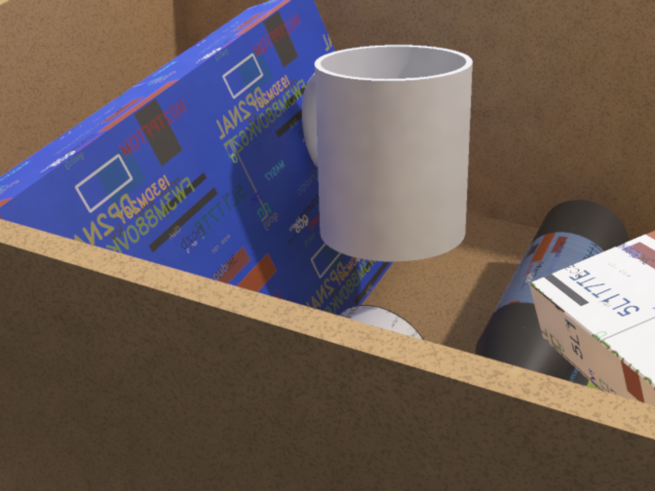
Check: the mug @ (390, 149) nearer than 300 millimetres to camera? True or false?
False.
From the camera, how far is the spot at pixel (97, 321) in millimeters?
342
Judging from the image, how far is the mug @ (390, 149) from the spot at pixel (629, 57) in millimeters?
215
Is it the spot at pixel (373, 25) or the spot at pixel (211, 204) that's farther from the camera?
spot at pixel (373, 25)
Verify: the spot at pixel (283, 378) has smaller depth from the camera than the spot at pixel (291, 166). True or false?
True.
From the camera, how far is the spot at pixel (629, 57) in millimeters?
586
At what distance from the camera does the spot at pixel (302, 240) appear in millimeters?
560
